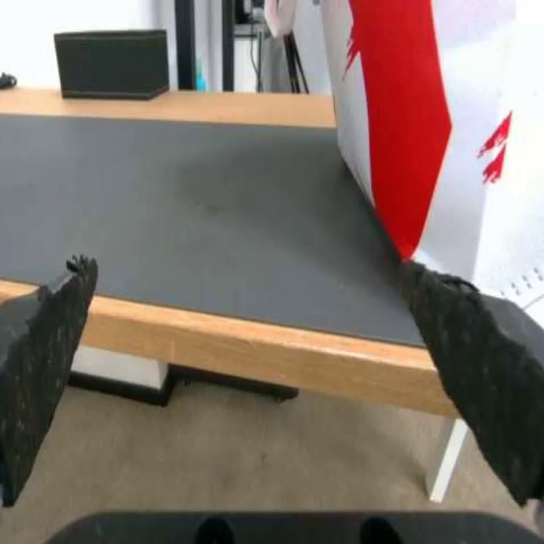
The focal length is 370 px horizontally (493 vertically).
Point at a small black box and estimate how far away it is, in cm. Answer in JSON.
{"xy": [103, 65], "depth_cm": 74.2}
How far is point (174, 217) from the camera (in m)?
0.334
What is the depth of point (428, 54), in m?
0.185
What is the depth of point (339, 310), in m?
0.235
